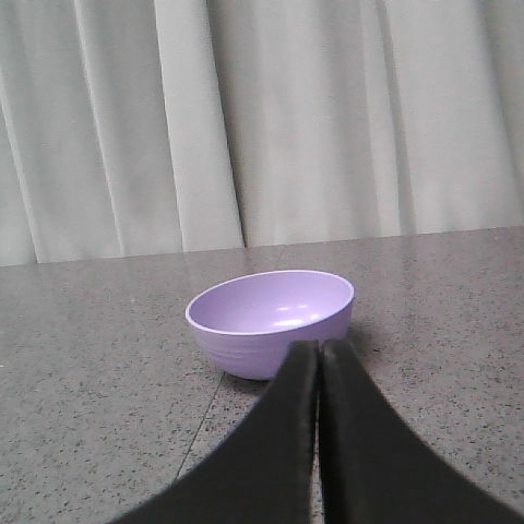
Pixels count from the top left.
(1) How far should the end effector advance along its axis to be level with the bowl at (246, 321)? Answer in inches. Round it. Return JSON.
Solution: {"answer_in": 13}
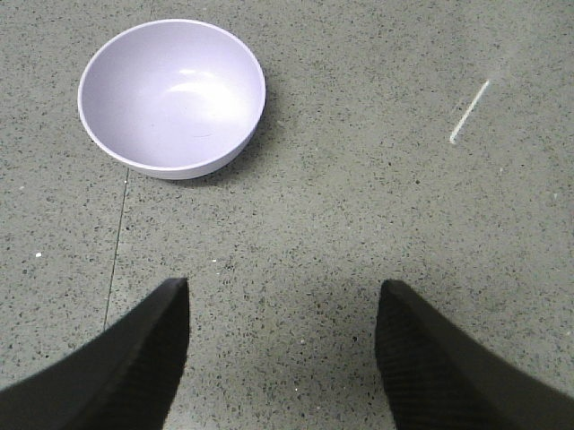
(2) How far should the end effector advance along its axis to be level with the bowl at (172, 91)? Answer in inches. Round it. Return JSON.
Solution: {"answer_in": 11}
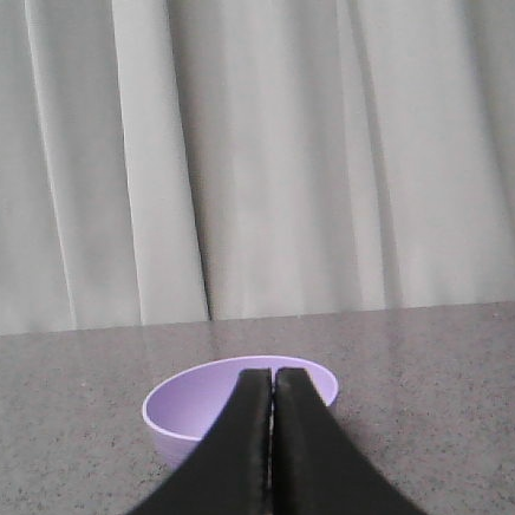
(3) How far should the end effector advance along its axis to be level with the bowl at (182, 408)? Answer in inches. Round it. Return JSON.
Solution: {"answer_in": 11}
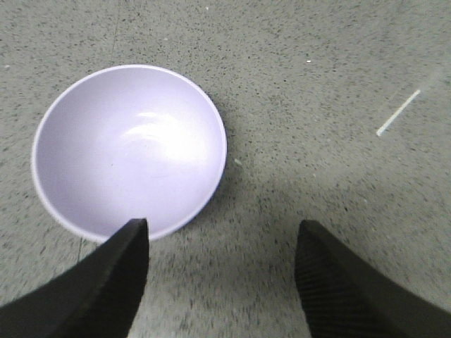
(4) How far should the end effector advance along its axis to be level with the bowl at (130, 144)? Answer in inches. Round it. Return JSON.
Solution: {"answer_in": 7}
